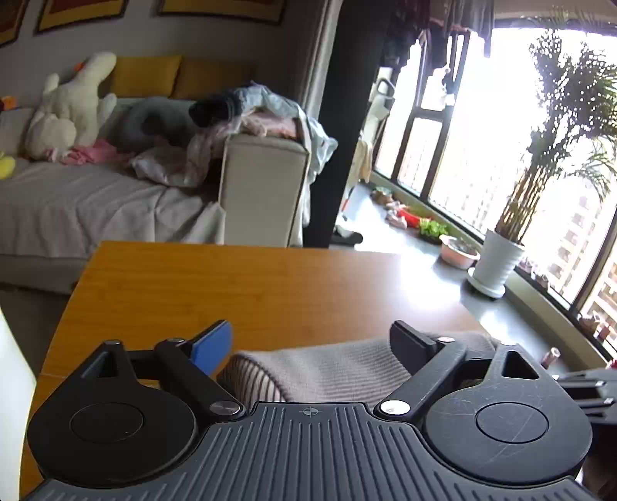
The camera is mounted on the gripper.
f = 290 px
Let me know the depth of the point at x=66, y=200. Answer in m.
0.645
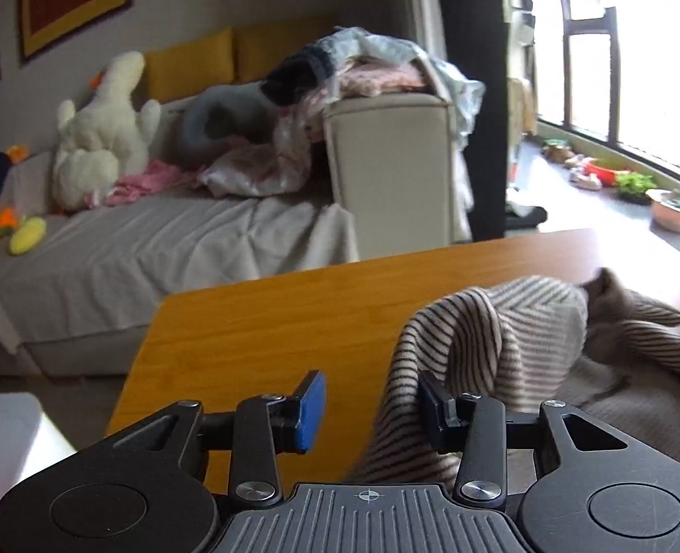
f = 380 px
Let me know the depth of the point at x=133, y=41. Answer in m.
1.205
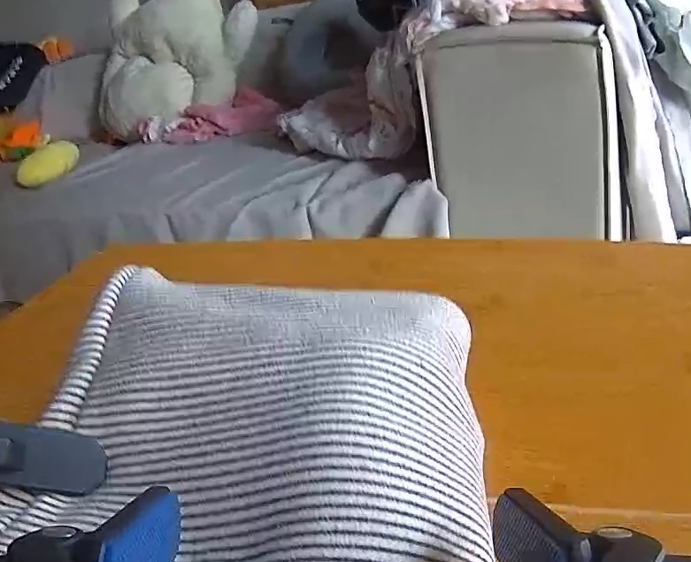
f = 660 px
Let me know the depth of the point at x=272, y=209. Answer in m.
0.978
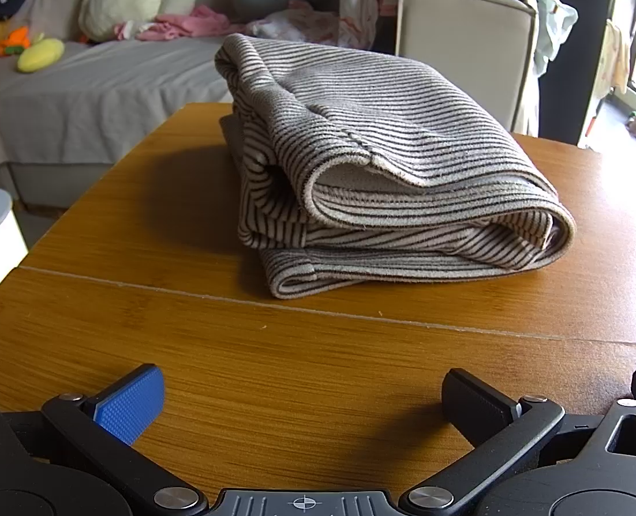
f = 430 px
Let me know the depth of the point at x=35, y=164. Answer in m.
0.984
